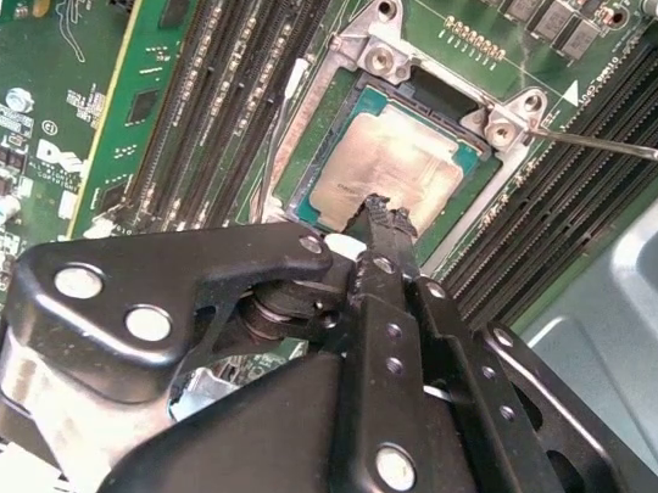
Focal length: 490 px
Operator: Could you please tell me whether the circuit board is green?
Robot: Yes, it is green.
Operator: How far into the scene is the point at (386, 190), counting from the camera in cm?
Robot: 16.8
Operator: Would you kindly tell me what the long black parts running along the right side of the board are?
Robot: Memory slots
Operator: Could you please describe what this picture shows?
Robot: A black robotic gripper is reaching toward a metal-topped processor in its socket on a green circuit board, with rows of memory slots on both sides.
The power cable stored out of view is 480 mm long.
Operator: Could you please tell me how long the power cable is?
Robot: The power cable is 480 mm long.
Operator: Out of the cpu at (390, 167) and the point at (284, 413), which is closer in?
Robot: point at (284, 413)
